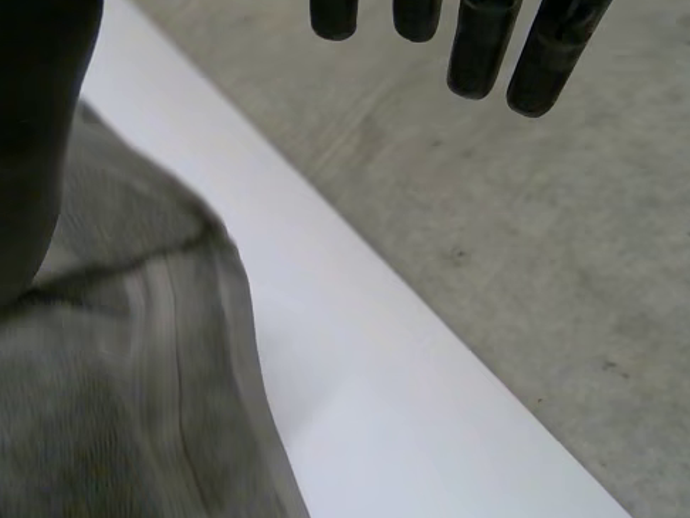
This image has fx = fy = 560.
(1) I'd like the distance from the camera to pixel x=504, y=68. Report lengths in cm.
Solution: 61.6
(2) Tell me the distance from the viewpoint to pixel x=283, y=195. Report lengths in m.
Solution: 0.684
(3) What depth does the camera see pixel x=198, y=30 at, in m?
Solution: 0.768
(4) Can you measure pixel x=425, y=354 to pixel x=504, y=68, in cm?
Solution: 32.7
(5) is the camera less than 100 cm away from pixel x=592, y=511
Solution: Yes
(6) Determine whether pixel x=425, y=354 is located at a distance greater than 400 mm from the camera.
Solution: Yes
